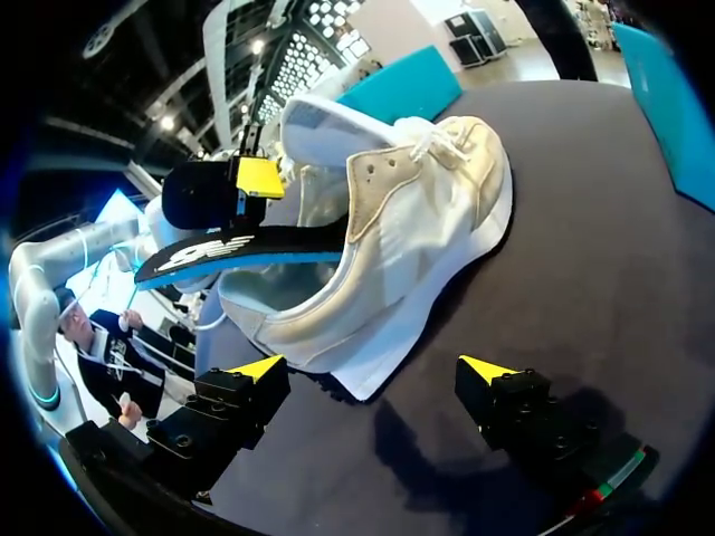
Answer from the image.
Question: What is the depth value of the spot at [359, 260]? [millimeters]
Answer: about 117 mm

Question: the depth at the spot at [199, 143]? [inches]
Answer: about 159.1 in

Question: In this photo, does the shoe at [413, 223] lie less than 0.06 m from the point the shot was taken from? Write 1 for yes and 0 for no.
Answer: 0

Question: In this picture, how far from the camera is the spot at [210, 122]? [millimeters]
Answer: about 3903 mm

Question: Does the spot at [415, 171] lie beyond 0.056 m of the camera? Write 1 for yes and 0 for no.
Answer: 1

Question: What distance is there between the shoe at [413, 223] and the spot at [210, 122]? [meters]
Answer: about 6.756 m

